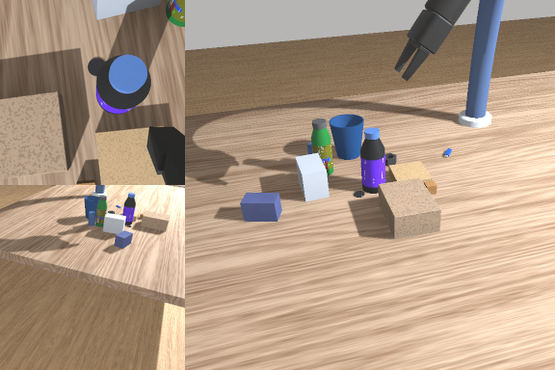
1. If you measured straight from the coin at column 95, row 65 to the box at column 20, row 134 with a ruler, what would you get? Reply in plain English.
~0.125 m
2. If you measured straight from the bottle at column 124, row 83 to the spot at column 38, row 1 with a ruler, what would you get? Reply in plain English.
~0.209 m
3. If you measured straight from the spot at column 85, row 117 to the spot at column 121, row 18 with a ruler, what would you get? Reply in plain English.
~0.133 m
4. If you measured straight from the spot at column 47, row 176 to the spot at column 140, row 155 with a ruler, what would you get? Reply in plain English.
~0.112 m
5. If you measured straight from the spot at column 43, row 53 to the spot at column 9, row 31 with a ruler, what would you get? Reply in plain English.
~0.055 m
